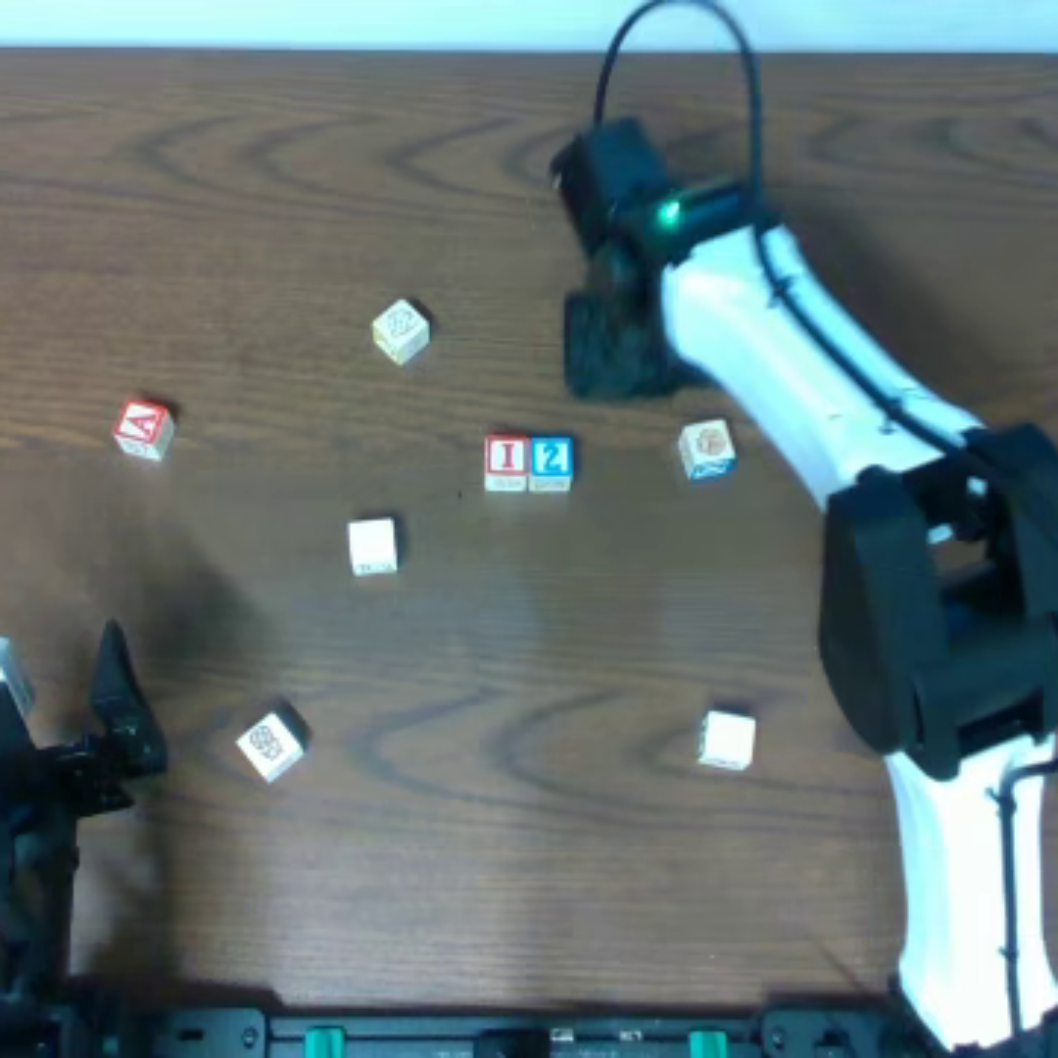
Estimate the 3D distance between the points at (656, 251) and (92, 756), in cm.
38.2
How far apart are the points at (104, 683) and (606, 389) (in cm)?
35.4
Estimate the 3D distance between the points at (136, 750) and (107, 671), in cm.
4.7
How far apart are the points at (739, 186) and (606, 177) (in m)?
0.085
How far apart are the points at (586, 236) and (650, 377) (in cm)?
10.9
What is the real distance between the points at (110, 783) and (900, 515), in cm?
43.2
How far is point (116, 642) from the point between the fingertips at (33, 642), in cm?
5.8
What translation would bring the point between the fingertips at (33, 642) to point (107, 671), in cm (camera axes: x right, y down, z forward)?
5.6, 1.2, -4.9
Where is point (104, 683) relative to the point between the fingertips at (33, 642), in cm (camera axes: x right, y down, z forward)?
5.7, 1.7, -5.8
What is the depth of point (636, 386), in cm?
84.6
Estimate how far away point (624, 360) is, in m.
0.810
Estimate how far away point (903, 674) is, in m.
0.535
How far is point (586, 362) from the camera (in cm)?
84.9
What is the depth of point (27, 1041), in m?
0.612
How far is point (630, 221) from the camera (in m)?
0.674
